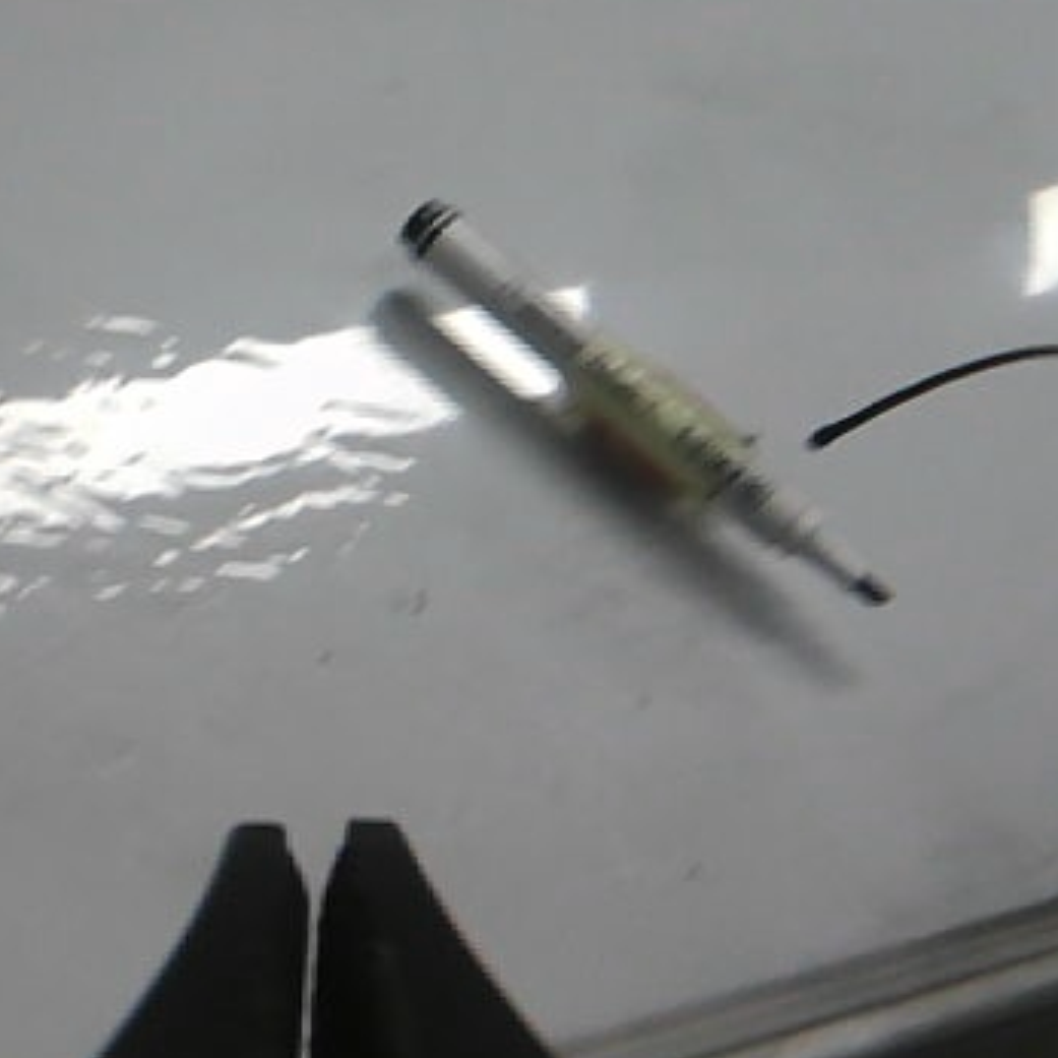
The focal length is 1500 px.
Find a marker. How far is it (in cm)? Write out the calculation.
Location: (654, 425)
Endpoints: (402, 232), (885, 599)
Size in pixels = sqrt((885 - 402)**2 + (599 - 232)**2) = 607 px
True size ~ 13.7 cm
Distance from the camera = focal length * true size / size in pixels = 1500 * 13.7 / 607 = 33.9 cm
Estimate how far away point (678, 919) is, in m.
0.293
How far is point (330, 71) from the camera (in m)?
0.377
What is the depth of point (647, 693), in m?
0.315
